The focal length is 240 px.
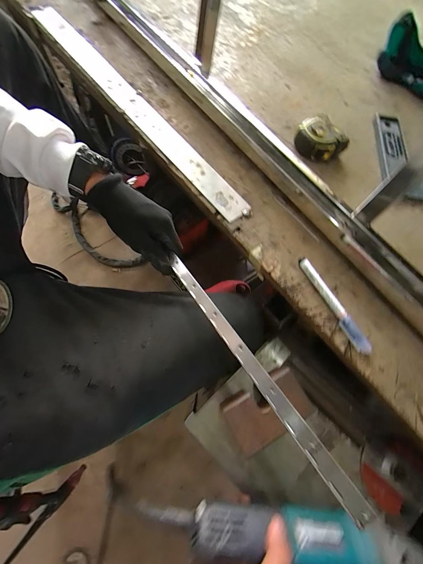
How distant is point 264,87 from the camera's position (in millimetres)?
489

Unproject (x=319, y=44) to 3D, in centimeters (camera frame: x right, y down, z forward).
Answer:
(24.6, -53.9, 55.5)

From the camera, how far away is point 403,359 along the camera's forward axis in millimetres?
297

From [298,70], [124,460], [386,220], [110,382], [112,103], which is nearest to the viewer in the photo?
[110,382]

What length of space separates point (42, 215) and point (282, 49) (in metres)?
1.219

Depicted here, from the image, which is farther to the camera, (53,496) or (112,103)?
(112,103)

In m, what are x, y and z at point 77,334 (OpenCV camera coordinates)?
(-0.160, 0.063, 0.292)

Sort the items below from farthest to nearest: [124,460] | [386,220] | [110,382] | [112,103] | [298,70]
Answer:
1. [124,460]
2. [298,70]
3. [112,103]
4. [386,220]
5. [110,382]

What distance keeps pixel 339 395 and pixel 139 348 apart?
1.000 ft

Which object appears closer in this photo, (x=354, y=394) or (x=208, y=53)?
(x=354, y=394)

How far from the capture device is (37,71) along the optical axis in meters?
0.383

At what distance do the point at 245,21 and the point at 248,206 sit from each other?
21.63 inches

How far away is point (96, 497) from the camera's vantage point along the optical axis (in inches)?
32.72

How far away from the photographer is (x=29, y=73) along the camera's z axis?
1.239 feet

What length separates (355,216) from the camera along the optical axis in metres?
0.330

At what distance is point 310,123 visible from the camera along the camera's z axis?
415mm

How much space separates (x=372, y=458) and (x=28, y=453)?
1.454 feet

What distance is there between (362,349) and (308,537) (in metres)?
0.212

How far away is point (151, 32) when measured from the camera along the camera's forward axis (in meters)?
0.474

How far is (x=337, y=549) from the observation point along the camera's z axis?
264 millimetres

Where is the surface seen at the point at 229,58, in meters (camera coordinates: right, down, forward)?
(0.038, -0.467, 0.510)

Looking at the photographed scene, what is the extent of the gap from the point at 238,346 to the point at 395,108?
59.6 cm

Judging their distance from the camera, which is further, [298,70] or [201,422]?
[298,70]
